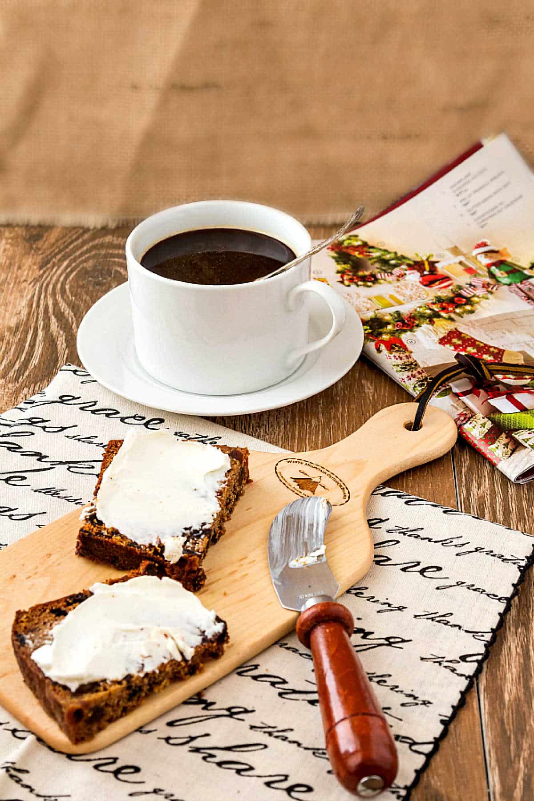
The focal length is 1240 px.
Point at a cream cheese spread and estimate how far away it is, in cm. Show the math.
Position in the image: (126, 632)
Edges: (34, 661), (214, 611)
Size in the image = sqrt((214 - 34)^2 + (661 - 611)^2) = 187 px
Actual size: about 7.7 cm
Depth = focal length * actual size / size in the image = 1240 * 7.7 / 187 = 51.1 cm
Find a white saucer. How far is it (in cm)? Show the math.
Position in the image: (149, 392)
Edges: (79, 356), (348, 368)
Size in the image = sqrt((348 - 79)^2 + (368 - 356)^2) = 269 px
Actual size: about 15.1 cm
Depth = focal length * actual size / size in the image = 1240 * 15.1 / 269 = 69.6 cm
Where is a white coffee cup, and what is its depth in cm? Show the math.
Position in the image: (223, 312)
Edges: (131, 287), (338, 332)
Size in the image = sqrt((338 - 131)^2 + (332 - 287)^2) = 212 px
Actual size: about 11.4 cm
Depth = focal length * actual size / size in the image = 1240 * 11.4 / 212 = 66.7 cm
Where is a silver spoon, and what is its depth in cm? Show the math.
Position in the image: (317, 246)
Edges: (253, 282), (364, 210)
Size in the image = sqrt((364 - 253)^2 + (282 - 210)^2) = 132 px
Actual size: about 7.4 cm
Depth = focal length * actual size / size in the image = 1240 * 7.4 / 132 = 69.5 cm
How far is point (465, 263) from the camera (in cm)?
82.4
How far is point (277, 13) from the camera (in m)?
0.855
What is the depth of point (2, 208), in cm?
91.5
